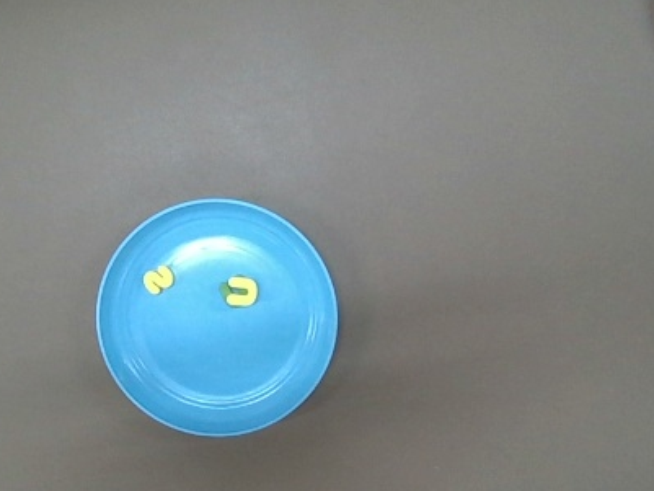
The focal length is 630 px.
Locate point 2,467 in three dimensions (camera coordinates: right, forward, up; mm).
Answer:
(-287, 520, -196)

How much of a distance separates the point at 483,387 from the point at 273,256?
218 millimetres

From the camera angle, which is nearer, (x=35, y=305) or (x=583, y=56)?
(x=35, y=305)

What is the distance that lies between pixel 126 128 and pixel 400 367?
309mm

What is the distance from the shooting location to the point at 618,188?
56.6 cm

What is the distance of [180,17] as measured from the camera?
520mm

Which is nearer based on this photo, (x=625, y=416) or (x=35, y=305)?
(x=35, y=305)

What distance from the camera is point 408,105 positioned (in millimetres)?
543

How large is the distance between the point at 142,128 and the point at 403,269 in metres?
0.250

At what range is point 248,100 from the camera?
529 mm

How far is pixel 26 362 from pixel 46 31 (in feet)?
0.911

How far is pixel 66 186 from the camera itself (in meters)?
0.516

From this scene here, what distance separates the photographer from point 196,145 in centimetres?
52.6

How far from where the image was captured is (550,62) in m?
0.554

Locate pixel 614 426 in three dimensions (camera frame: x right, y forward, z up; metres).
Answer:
(0.255, 0.576, -0.162)

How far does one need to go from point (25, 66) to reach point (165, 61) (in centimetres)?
11.6

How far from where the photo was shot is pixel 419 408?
556mm

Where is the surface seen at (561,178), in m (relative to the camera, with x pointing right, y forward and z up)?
(0.197, 0.560, 0.056)

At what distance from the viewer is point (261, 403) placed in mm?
529

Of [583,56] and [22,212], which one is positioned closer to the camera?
[22,212]

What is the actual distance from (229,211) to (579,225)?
299 millimetres
